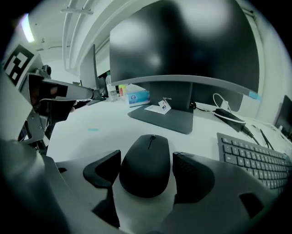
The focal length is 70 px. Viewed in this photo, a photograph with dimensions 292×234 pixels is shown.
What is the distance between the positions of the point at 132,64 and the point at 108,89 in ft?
1.03

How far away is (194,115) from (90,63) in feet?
2.20

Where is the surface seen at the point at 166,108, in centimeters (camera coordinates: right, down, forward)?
(6.9, -3.0, 23.7)

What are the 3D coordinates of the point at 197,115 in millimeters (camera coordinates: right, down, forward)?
(189, -6, 221)

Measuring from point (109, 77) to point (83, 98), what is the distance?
0.40m

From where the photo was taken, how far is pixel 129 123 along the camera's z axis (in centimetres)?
20.9

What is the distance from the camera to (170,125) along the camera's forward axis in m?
0.17

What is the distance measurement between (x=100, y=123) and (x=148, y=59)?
0.26m

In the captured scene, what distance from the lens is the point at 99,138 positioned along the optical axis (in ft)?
0.49

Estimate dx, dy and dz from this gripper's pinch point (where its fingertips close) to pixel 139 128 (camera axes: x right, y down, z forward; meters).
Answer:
(-0.012, -0.023, 0.075)

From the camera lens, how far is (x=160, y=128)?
6.82 inches

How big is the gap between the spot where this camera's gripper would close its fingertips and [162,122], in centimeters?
10.4

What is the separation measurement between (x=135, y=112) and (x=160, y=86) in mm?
143

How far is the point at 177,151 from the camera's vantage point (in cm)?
11.3

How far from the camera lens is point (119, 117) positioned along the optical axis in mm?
249

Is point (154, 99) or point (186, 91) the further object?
point (154, 99)

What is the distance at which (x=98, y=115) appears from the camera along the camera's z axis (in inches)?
11.23

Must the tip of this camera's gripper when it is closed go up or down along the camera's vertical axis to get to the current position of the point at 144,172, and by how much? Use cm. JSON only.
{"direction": "down", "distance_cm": 1.8}

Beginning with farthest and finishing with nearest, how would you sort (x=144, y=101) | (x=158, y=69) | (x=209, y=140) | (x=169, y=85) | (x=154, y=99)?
1. (x=144, y=101)
2. (x=154, y=99)
3. (x=169, y=85)
4. (x=158, y=69)
5. (x=209, y=140)

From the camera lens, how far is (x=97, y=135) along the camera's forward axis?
0.16 m

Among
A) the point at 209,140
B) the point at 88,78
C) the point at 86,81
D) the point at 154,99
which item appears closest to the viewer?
the point at 209,140

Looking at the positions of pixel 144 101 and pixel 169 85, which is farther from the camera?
pixel 144 101

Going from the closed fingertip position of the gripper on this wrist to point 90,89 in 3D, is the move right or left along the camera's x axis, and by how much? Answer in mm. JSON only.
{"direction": "left", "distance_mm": 112}

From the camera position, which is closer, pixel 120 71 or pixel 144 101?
pixel 120 71

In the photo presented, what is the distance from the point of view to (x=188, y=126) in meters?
0.16

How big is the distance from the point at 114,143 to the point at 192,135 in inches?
7.06

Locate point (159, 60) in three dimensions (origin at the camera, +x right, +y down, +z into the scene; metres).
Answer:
(0.036, -0.156, 0.156)
